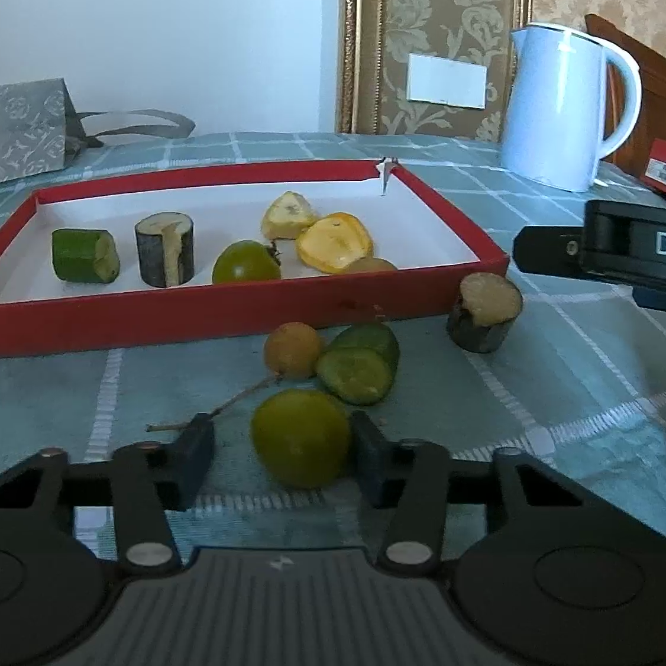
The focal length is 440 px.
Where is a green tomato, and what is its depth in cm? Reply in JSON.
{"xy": [243, 262], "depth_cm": 23.1}
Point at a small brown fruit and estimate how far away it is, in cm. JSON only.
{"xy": [292, 347], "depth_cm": 19.0}
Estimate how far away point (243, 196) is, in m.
0.370
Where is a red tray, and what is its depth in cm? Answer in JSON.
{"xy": [6, 307], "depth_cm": 18.7}
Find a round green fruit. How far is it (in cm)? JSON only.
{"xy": [299, 427], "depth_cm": 13.3}
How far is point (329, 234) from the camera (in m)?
0.277
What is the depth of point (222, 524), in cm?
14.0
